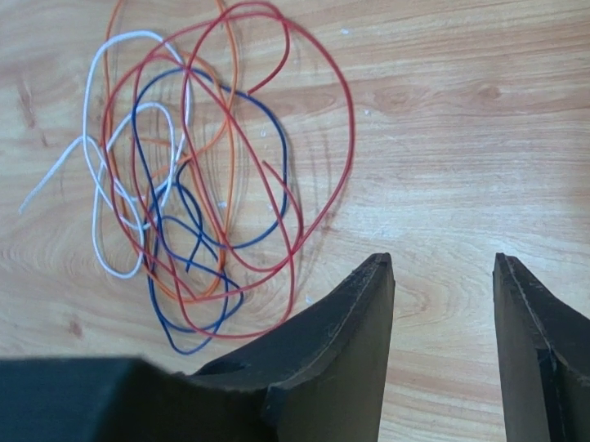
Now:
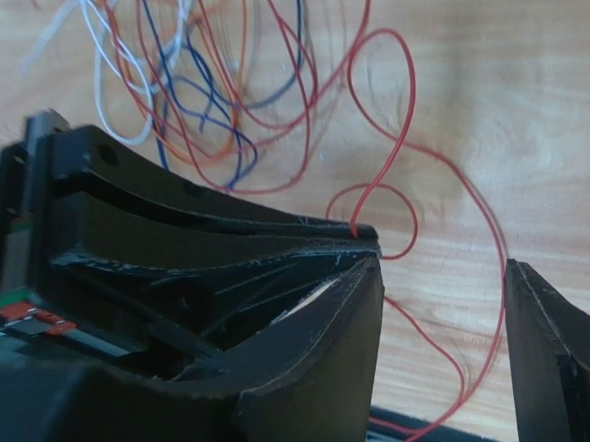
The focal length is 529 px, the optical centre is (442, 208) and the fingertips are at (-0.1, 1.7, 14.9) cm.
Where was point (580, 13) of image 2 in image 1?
[566, 162]
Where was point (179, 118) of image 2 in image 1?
[169, 256]
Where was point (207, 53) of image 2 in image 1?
[196, 193]
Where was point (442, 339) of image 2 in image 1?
out of view
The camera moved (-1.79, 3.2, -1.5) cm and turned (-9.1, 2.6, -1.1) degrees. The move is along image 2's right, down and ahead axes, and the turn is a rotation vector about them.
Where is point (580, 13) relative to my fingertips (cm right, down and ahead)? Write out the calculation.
In image 1: (566, 162)
Lens distortion: small
Corrected for the turn = (566, 162) rotated by (9.1, -2.6, 1.1) degrees = (545, 79)
Shift in y = 79 - 13 = 66 px
Pixels from centre = 79 - 208 = -129 px
Depth = (focal length * move down - pixels from centre * move ahead) / shift = (529 * 3.2 - (-129) * (-1.5)) / 66 = (1692.8 - 193.5) / 66 = 1499.3 / 66 = 22.7 cm
Right of the camera ≈ 6.0 cm
Down from the camera ≈ -8.5 cm
Offset = (right, down, depth) - fingertips = (6.0, -8.5, 22.7) - (-0.1, 1.7, 14.9) = (6.1, -10.2, 7.8) cm
Between the fingers? no
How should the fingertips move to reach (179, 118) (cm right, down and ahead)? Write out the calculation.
In image 1: (169, 256)
Lens distortion: small
Corrected for the turn = (169, 256) rotated by (9.1, -2.6, 1.1) degrees = (138, 166)
Shift in y = 166 - 118 = 48 px
Pixels from centre = 166 - 208 = -42 px
Depth = (focal length * move down - pixels from centre * move ahead) / shift = (529 * 3.2 - (-42) * (-1.5)) / 48 = (1692.8 - 63) / 48 = 1629.8 / 48 = 34.0 cm
Right of the camera ≈ -17.1 cm
Down from the camera ≈ -5.8 cm
Offset = (right, down, depth) - fingertips = (-17.1, -5.8, 34.0) - (-0.1, 1.7, 14.9) = (-17.0, -7.5, 19.1) cm
Between the fingers? no
